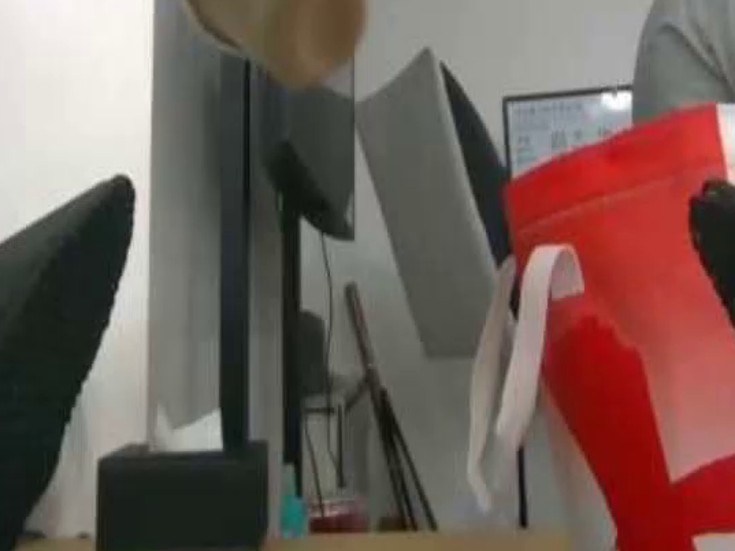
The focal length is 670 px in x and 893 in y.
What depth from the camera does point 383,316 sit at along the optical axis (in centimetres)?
306.5

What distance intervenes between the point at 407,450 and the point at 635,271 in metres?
2.494

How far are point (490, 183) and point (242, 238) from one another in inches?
40.20

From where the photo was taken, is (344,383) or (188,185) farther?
(344,383)

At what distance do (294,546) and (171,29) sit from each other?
627 mm

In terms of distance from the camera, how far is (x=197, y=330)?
1143 millimetres

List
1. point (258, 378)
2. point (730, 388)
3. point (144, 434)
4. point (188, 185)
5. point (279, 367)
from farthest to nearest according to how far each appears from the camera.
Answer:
point (279, 367) → point (258, 378) → point (188, 185) → point (144, 434) → point (730, 388)

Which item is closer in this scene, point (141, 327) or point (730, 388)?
point (730, 388)

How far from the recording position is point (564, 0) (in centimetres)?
290.1

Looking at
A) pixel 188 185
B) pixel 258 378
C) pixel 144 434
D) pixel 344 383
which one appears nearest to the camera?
pixel 144 434

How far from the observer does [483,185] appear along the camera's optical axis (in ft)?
6.207

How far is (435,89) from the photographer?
68.70 inches

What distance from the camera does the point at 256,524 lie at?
2.760 ft

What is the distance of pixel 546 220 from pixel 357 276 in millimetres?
2731

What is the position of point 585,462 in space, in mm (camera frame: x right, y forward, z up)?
(113, 351, -72)

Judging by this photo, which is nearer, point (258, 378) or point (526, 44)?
point (258, 378)

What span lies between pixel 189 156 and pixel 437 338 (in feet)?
3.858

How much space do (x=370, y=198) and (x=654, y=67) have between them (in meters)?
2.059

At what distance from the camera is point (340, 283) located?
10.152 ft

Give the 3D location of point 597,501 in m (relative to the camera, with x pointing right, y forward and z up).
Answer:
(0.118, 0.347, -0.086)

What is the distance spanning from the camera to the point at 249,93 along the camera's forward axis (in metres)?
1.141

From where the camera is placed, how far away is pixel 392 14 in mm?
3047

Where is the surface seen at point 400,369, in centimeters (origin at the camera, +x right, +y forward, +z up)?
(15.2, 304.9, -31.6)
